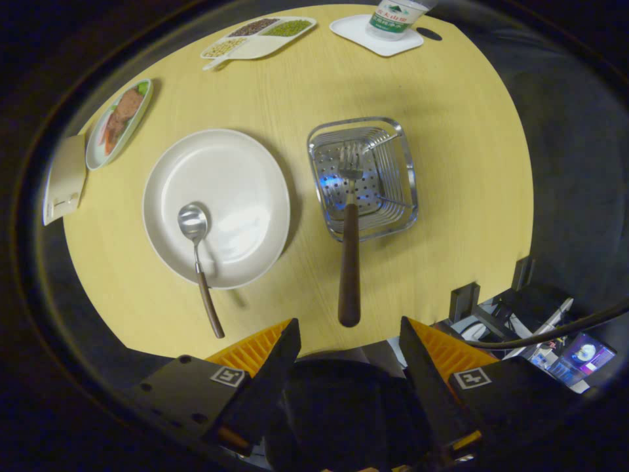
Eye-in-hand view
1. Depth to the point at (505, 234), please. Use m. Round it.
0.27
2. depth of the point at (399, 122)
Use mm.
235
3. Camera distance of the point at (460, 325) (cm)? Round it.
129
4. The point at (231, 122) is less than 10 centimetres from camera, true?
no
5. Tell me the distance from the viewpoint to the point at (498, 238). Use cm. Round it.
27
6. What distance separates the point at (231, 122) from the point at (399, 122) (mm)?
224
